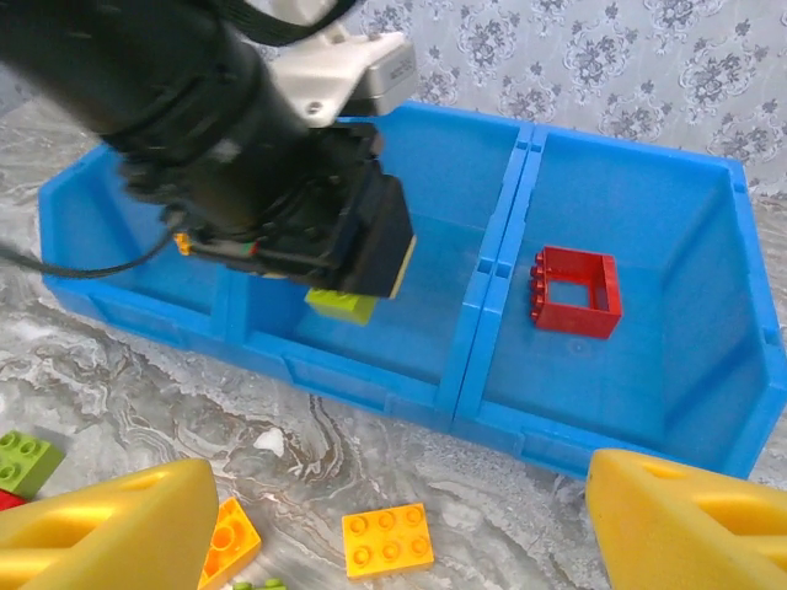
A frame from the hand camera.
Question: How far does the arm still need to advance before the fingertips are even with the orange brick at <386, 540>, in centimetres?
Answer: About 11.4 cm

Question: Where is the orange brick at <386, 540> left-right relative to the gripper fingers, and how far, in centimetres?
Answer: Left: 0.5 cm

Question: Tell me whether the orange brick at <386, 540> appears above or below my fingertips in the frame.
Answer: Below

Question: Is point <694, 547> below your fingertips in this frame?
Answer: Yes

